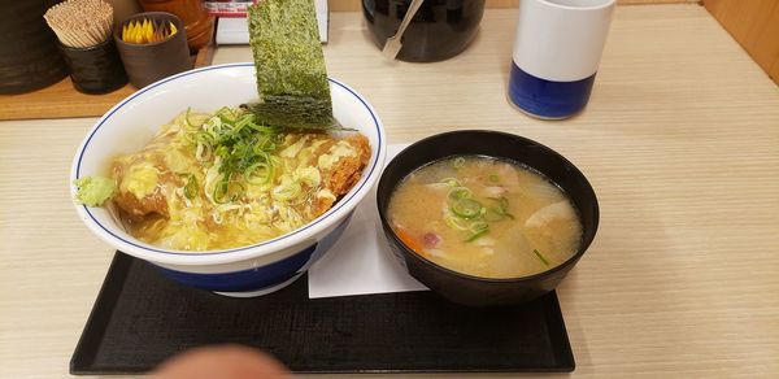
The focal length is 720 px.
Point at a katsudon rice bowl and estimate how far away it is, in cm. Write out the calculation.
Pixel: (247, 243)
Endpoints: (70, 175), (369, 188)
Size in pixels = sqrt((369 - 70)^2 + (188 - 175)^2) = 299 px
Actual size ≈ 18.2 cm
Distance = focal length * actual size / size in pixels = 720 * 18.2 / 299 = 43.8 cm
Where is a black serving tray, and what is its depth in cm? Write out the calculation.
Pixel: (312, 330)
Endpoints: (90, 318), (569, 345)
Size in pixels = sqrt((569 - 90)^2 + (345 - 318)^2) = 480 px
Actual size ≈ 29.2 cm
Distance = focal length * actual size / size in pixels = 720 * 29.2 / 480 = 43.8 cm
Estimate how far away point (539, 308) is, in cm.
44.7
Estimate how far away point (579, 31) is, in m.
0.54
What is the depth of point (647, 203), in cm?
53.3
